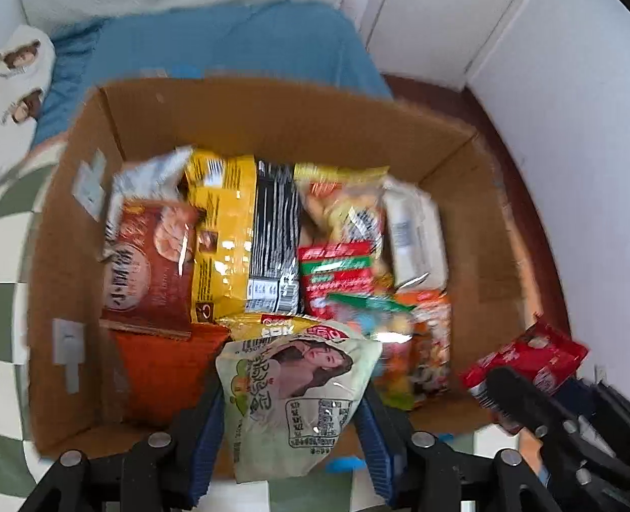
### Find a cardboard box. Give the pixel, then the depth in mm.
x=164, y=107, 199 millimetres

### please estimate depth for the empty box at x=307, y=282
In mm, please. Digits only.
no empty box in view

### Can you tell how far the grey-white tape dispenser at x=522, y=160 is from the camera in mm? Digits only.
no grey-white tape dispenser in this image

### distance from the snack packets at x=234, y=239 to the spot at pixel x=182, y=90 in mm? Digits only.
122

